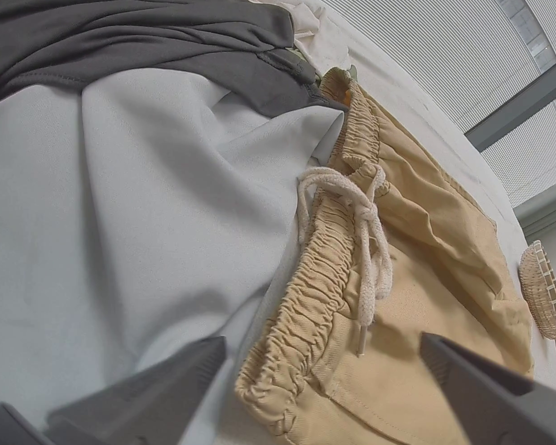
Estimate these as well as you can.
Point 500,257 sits 32.0 centimeters from the camera.
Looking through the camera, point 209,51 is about 11.9 centimeters away.
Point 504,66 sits 71.7 centimeters from the camera.
